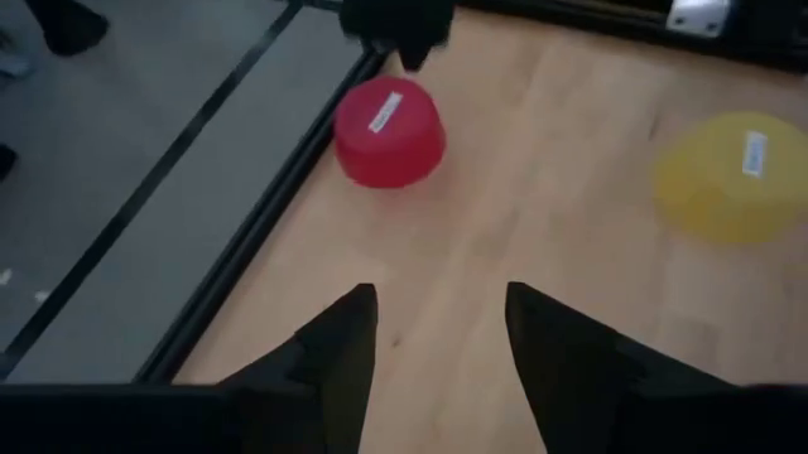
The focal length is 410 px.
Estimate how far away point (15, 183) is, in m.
1.53
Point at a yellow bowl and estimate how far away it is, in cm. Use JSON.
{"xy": [740, 177], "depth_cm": 32.3}
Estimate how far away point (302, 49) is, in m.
1.66
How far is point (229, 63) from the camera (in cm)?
168.8
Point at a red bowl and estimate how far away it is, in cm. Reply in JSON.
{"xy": [388, 133], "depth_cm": 38.9}
